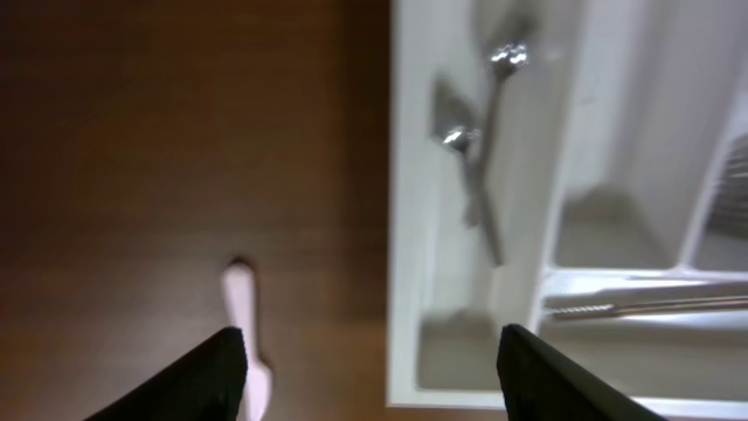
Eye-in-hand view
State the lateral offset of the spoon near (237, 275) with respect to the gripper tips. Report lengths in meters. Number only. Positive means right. -0.108
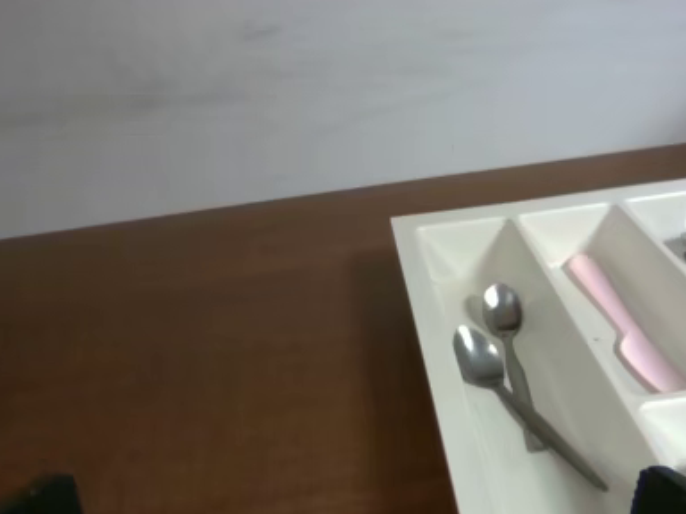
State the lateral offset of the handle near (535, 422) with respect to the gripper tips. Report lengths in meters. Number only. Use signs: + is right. 0.100
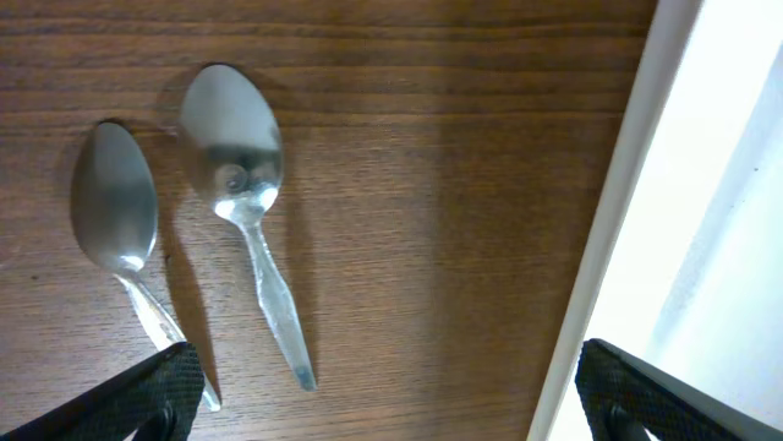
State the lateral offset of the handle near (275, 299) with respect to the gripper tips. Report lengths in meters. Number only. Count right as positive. -0.044
